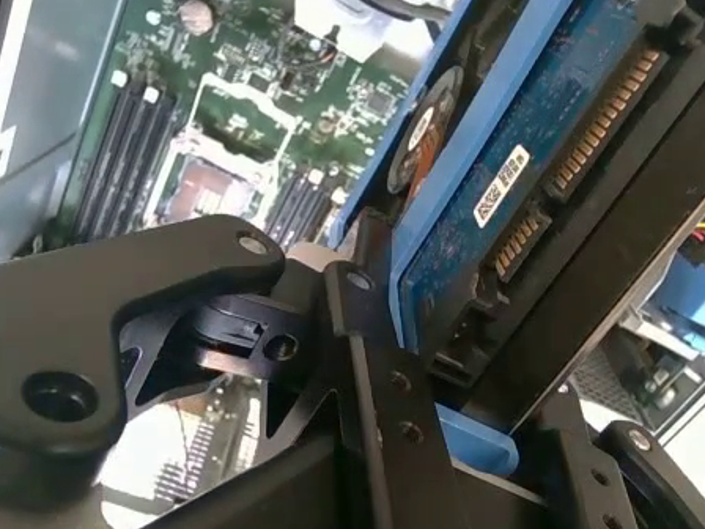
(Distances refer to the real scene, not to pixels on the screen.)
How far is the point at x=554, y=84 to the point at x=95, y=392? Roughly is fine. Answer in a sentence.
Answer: The real-world distance between the point at x=554, y=84 and the point at x=95, y=392 is approximately 8 cm.
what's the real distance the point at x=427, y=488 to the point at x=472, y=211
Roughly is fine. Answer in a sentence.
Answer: The direct distance between the point at x=427, y=488 and the point at x=472, y=211 works out to 6 cm.
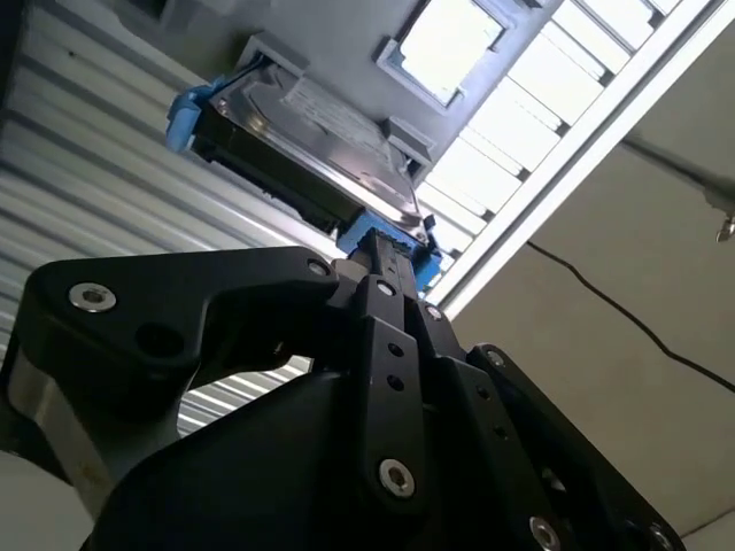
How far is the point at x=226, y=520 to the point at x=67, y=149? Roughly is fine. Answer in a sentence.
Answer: The real-world distance between the point at x=226, y=520 and the point at x=67, y=149 is approximately 35 cm.
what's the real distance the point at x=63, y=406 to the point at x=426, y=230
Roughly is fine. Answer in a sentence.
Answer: The direct distance between the point at x=63, y=406 and the point at x=426, y=230 works out to 15 cm.
